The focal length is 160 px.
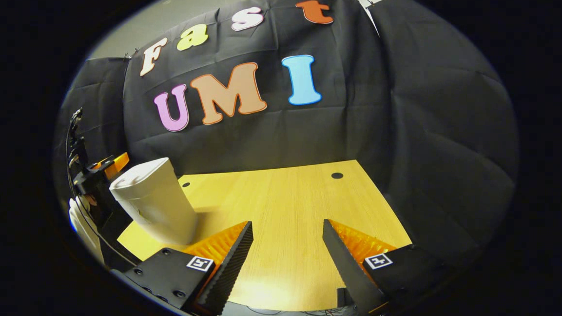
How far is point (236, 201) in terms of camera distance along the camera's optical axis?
653 millimetres

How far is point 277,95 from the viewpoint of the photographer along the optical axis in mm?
765

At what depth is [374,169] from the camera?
0.90m

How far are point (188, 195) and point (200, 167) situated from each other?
0.28 m

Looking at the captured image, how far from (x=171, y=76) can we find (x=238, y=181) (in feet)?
2.88

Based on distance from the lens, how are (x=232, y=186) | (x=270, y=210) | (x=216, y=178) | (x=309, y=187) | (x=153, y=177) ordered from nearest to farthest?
(x=153, y=177), (x=270, y=210), (x=309, y=187), (x=232, y=186), (x=216, y=178)

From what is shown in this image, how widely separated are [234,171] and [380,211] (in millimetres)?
830

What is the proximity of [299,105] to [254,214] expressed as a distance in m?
0.62

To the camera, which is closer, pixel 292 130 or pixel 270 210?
pixel 270 210

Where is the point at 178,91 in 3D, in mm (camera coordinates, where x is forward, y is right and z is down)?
(748, -618, -473)

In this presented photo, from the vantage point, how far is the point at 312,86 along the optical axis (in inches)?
28.94

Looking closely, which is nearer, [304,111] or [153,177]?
[153,177]

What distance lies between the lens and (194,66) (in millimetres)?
691

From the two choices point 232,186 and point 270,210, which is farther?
point 232,186

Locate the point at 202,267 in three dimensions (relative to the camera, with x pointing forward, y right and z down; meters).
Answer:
(0.058, -0.043, 0.066)

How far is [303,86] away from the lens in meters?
0.74

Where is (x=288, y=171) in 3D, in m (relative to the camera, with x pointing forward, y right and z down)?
(0.861, 0.043, 0.083)

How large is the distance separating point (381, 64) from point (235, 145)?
3.343ft

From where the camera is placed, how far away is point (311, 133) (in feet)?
2.75

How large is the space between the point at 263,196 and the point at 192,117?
667 millimetres

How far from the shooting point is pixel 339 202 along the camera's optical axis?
0.55m

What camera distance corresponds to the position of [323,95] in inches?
29.51

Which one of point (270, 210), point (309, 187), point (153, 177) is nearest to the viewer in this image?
point (153, 177)
